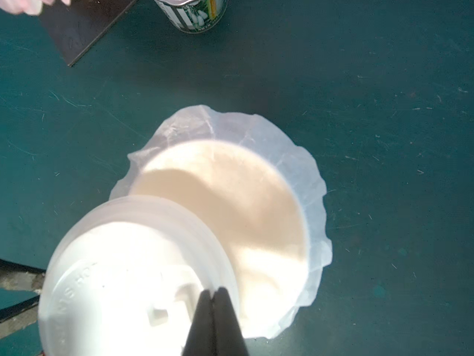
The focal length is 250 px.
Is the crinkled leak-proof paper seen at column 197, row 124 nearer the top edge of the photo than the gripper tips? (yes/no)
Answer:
Yes
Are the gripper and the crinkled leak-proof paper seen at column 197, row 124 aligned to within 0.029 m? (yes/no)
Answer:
No
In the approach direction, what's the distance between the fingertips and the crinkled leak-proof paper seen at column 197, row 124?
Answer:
4.7 cm
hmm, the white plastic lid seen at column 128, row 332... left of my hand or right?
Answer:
Left
